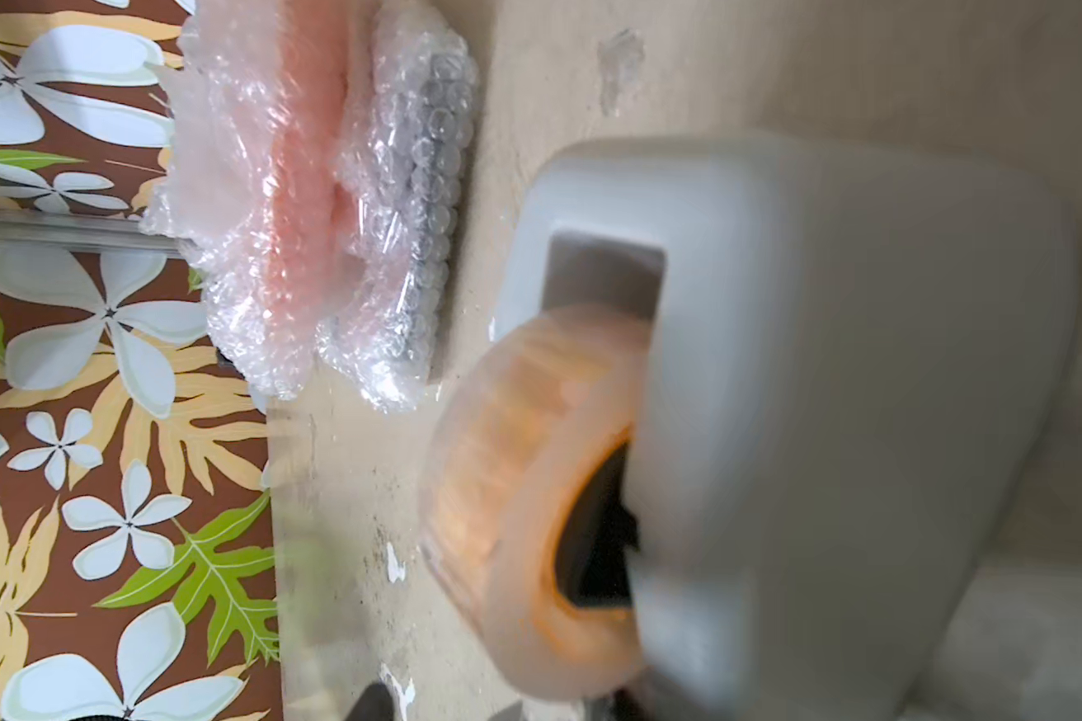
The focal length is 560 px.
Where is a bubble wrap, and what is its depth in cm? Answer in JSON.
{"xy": [401, 172], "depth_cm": 19.5}
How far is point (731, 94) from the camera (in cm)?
10.7
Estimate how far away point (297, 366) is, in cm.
23.7
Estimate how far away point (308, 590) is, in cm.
54.8
